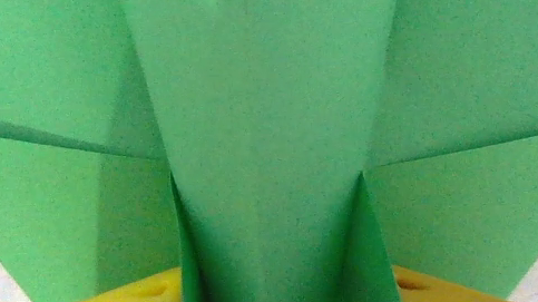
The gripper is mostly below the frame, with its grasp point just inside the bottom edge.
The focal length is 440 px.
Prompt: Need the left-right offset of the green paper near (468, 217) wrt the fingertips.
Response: Right: 1.5 inches

